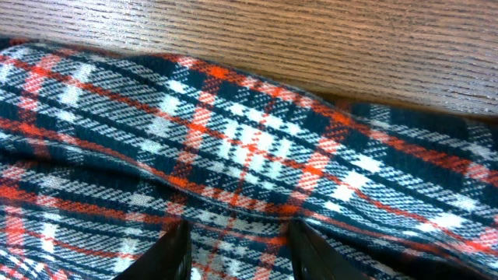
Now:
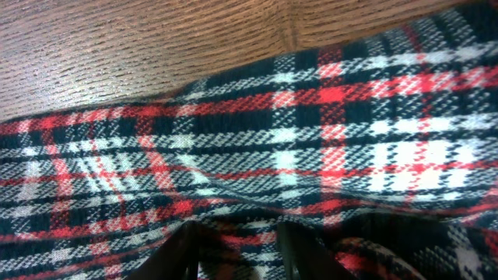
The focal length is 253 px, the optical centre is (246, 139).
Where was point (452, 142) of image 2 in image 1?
out of view
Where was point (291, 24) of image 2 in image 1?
out of view
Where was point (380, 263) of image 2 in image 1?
out of view
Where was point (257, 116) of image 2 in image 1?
moved
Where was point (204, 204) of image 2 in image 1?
moved
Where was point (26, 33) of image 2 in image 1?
out of view
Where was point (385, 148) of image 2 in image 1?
out of view
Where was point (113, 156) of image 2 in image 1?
moved
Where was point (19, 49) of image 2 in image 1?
out of view
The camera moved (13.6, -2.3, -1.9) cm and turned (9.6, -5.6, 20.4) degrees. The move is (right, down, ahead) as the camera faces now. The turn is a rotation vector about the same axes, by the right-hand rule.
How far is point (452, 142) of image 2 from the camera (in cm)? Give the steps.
Same point in image 1: out of view, so can't triangulate
Estimated depth ≈ 6.1 cm
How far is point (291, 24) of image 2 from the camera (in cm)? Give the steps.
Same point in image 1: out of view, so can't triangulate
Estimated depth ≈ 8.9 cm
